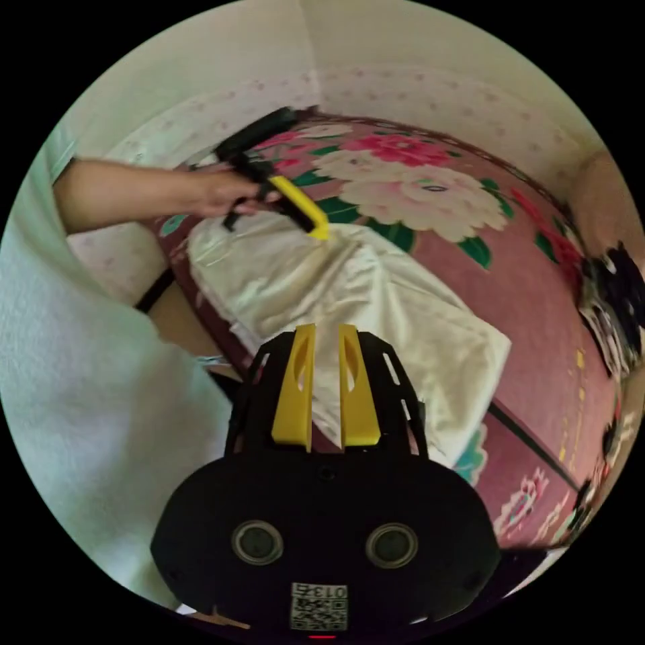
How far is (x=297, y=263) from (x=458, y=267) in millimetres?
406

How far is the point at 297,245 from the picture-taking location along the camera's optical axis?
0.439 meters

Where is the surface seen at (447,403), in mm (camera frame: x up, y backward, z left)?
(-132, -275, -215)

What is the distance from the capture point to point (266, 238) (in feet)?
1.522

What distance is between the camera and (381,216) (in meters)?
0.487

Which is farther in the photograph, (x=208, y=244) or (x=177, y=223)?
(x=177, y=223)

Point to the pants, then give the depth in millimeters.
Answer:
[404,315], 346 millimeters

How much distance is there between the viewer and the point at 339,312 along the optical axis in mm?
355

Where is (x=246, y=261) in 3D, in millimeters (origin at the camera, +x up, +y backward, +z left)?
(175, -445, 205)

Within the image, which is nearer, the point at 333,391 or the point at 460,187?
the point at 333,391

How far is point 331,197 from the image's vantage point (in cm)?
55.5

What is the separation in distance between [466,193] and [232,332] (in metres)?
1.015

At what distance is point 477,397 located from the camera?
26.6cm

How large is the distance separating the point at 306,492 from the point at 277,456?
0.014m

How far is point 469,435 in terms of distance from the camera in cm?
25.4

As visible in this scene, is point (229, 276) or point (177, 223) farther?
point (177, 223)

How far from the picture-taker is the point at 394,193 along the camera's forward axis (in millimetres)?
541

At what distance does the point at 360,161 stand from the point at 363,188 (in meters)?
0.321
